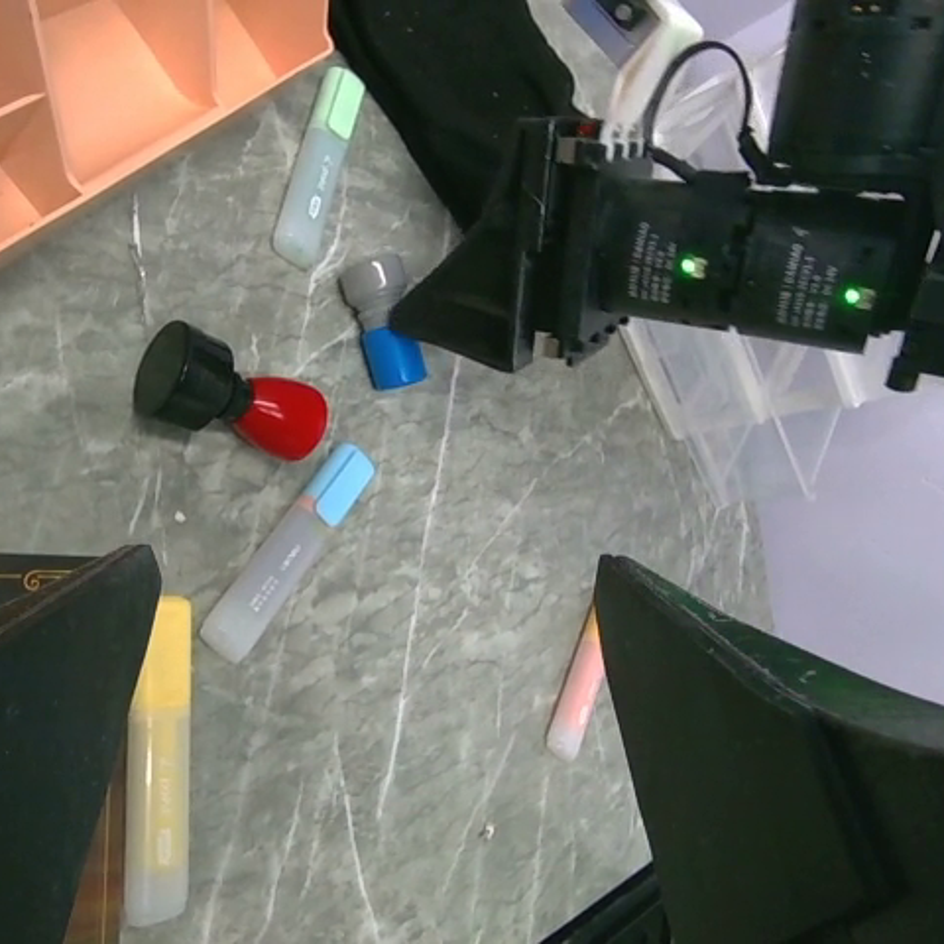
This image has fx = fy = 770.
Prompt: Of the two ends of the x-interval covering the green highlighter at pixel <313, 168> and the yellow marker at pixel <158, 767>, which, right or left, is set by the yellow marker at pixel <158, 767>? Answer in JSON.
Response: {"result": "left"}

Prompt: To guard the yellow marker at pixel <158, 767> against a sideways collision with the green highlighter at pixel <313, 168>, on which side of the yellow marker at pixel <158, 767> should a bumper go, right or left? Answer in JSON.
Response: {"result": "right"}

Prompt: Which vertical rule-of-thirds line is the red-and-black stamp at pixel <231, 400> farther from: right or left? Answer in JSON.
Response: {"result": "right"}

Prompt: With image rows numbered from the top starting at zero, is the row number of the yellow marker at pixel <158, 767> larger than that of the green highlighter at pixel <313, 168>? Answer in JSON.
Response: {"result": "yes"}

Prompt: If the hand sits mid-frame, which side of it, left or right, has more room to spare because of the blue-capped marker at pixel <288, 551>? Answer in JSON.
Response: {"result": "right"}

